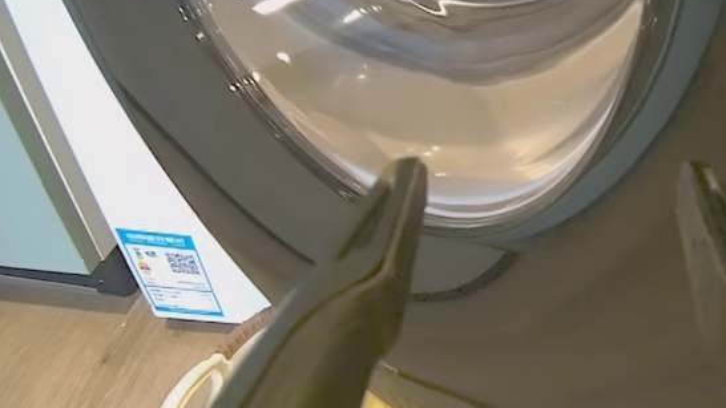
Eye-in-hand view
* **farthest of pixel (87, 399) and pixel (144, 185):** pixel (87, 399)
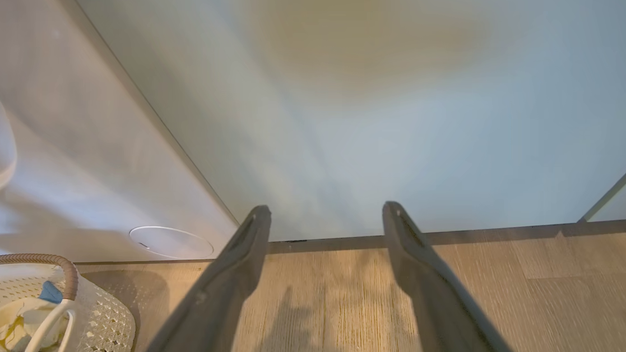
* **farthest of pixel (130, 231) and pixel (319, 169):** pixel (130, 231)
